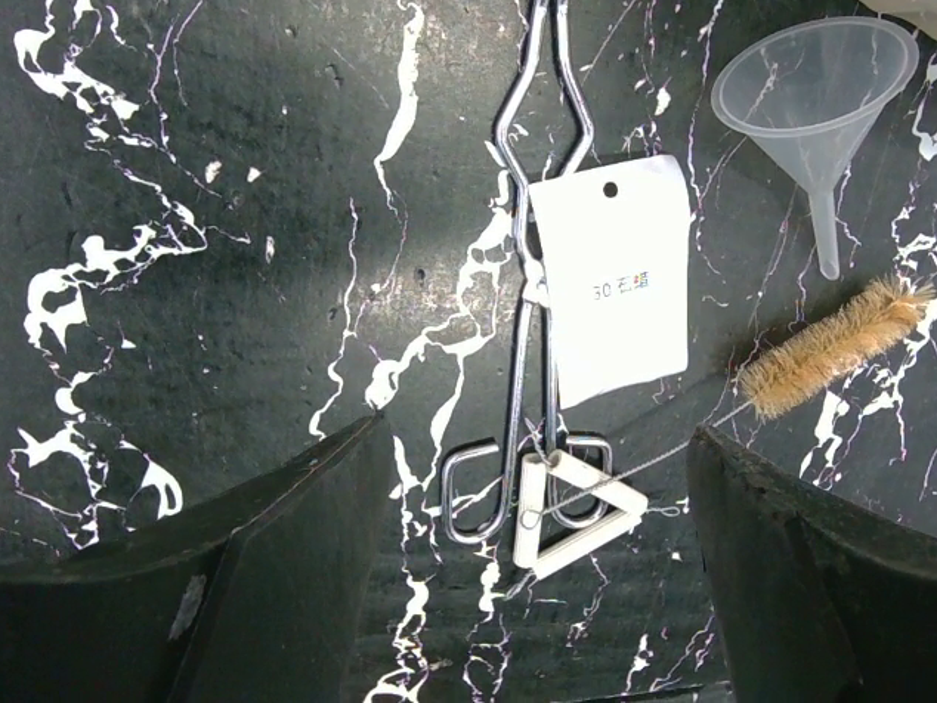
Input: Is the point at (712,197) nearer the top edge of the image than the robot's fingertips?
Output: yes
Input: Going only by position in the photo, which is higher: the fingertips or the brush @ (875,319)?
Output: the brush @ (875,319)
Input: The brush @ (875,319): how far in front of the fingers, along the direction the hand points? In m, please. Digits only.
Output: 0.110
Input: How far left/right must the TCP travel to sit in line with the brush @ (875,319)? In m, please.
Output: 0.149 to the right
